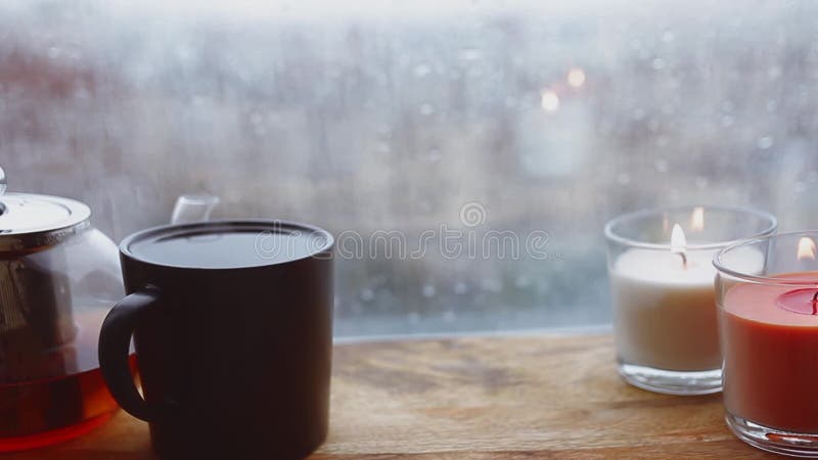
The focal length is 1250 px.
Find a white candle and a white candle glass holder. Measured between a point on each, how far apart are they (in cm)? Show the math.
White candle: pixel (668, 307), depth ≈ 54.1 cm
White candle glass holder: pixel (672, 292), depth ≈ 53.9 cm
Offset in the image plane ≈ 0.6 cm
Depth offset = 54.1 − 53.9 = 0.2 cm
Total distance = √(offset in the image plane² + depth offset²) = √(0.6² + 0.2²) = 0.6 cm
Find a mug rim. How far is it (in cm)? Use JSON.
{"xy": [233, 223], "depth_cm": 52.0}
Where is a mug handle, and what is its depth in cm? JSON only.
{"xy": [121, 352], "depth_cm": 46.1}
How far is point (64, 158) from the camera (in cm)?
59.6
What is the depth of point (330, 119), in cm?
60.8
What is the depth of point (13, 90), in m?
0.583
